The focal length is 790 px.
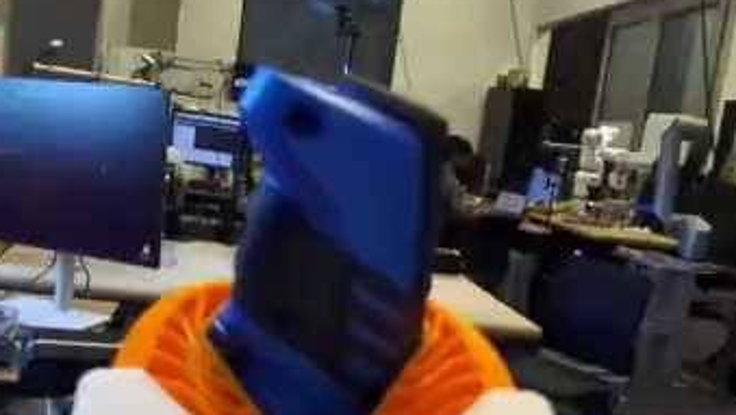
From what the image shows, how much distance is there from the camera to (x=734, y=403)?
12.776 ft

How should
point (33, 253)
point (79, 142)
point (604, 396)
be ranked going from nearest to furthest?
point (79, 142)
point (33, 253)
point (604, 396)

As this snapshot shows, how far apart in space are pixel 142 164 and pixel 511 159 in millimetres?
4090

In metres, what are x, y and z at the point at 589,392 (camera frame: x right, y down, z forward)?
(0.816, 0.687, 2.970)

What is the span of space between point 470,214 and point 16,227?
2773mm

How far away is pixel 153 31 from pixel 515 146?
108.11 inches

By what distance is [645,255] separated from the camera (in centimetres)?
369.9

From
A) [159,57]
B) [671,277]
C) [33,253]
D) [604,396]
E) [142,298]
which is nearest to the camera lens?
[142,298]

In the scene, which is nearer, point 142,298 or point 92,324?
point 92,324

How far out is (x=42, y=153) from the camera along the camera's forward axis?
67.31 inches

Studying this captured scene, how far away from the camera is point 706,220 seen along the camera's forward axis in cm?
412.7

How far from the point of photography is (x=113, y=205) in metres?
1.65

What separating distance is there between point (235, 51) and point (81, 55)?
1.53 m

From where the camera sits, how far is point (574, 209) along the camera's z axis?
442.2 cm

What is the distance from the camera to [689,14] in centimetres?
566.8

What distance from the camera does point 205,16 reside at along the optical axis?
6127mm

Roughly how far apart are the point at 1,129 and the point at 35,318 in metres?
0.43

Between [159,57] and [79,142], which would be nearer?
[79,142]

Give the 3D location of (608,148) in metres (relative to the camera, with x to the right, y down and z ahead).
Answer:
(1.346, -0.323, 4.619)

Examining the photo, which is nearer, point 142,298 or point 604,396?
point 142,298

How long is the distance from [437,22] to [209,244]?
3.77m

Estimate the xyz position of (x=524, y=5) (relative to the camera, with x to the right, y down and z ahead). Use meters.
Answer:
(1.233, -1.603, 6.581)

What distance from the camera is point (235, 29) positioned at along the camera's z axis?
242.36 inches
